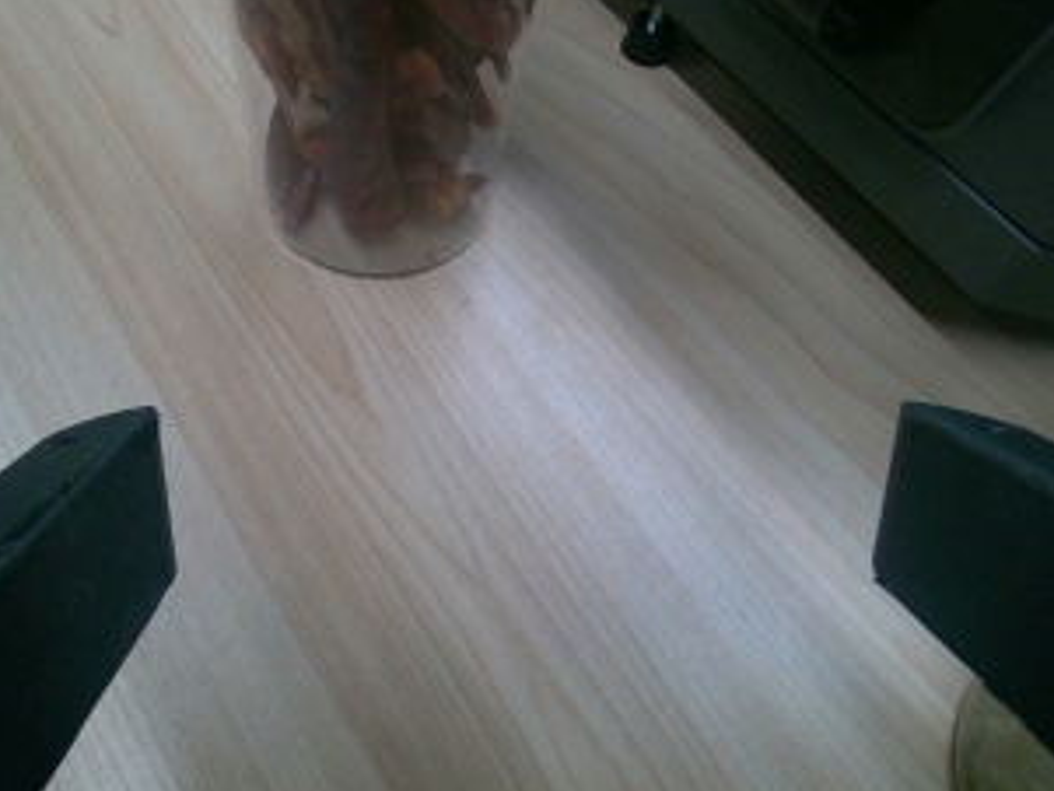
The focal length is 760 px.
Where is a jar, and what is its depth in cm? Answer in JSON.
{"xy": [383, 36], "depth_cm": 14.1}
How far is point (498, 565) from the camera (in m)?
0.17
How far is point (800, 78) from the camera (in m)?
0.20
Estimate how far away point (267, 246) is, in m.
0.20
